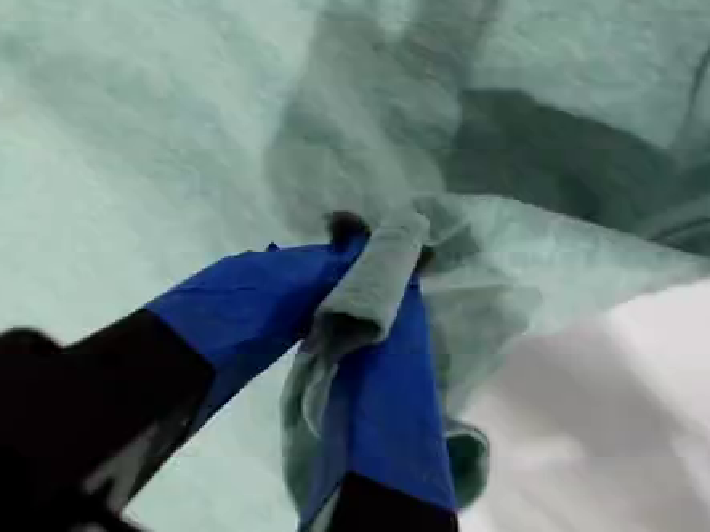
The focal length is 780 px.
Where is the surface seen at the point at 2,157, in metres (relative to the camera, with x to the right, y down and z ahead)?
(-0.140, -0.043, 0.317)

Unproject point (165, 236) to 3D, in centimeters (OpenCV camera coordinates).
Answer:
(-7.0, -1.1, 29.0)

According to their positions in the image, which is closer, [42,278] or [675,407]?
[675,407]

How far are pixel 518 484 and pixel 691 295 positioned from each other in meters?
0.082

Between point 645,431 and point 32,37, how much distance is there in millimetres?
253

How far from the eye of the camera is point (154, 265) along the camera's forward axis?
0.294m

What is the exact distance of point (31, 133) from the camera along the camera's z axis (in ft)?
1.008

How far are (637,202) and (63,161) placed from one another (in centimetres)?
20.9

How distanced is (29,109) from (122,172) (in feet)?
0.156

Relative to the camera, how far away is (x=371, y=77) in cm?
24.8

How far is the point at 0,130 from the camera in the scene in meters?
0.314

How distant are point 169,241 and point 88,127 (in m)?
0.053

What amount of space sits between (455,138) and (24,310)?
202 millimetres

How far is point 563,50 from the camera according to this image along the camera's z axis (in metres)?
0.216

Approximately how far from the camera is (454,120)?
23.6 cm

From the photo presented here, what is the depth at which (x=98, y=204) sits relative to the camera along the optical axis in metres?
0.299

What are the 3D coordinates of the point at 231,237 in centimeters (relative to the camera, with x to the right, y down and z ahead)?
(-4.4, -1.0, 28.1)

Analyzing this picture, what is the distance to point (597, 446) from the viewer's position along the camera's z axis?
0.770 ft

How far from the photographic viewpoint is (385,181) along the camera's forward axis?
24.9cm

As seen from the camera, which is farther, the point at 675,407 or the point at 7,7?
the point at 7,7
